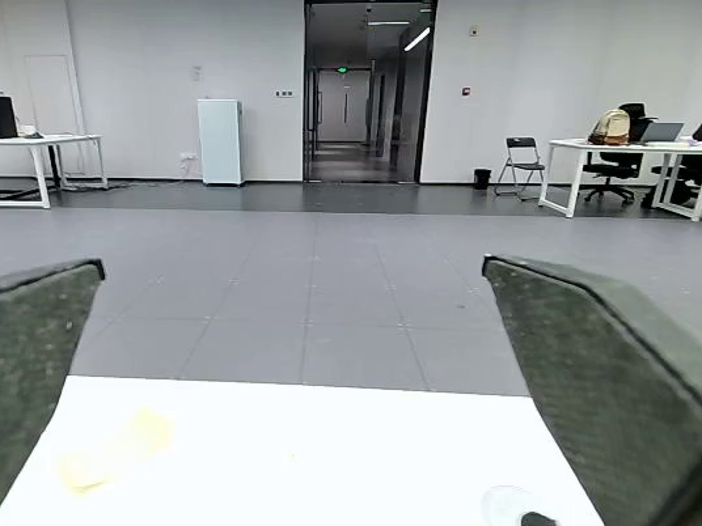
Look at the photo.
<question>Judging from the image, how far is the small yellow scrap seen at (114, 446) from the spot at pixel (324, 394) (meters)?</question>
<answer>approx. 0.198 metres</answer>
<question>Judging from the image, how far is the spot at pixel (601, 455) from the spot at pixel (45, 475) (meters)?</question>
<answer>approx. 0.387 metres</answer>
<question>Judging from the image, how far is the spot at pixel (297, 459) from the spot at pixel (20, 363) (meters)?</question>
<answer>approx. 0.313 metres</answer>
<question>Judging from the image, how far is the spot at pixel (444, 412) from the spot at pixel (313, 499) (meters)?</question>
<answer>approx. 0.166 metres</answer>
<question>Which is nearer to the camera, would you say: the small yellow scrap seen at (114, 446) or the spot at pixel (324, 394)?</question>
<answer>the small yellow scrap seen at (114, 446)</answer>
